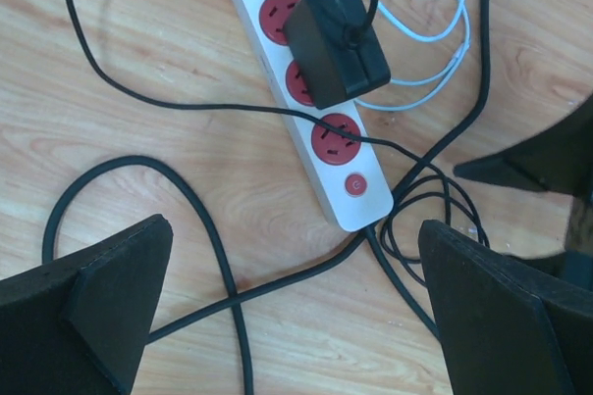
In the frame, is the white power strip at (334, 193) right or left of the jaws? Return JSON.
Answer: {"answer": "right"}
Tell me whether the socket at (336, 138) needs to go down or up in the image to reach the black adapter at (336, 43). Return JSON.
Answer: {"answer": "up"}
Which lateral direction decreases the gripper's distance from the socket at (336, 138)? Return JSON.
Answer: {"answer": "right"}
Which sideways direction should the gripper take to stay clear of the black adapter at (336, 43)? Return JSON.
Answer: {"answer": "left"}
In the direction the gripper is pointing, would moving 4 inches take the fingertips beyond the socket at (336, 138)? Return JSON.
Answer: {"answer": false}
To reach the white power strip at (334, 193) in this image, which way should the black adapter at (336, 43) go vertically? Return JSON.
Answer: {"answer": "down"}
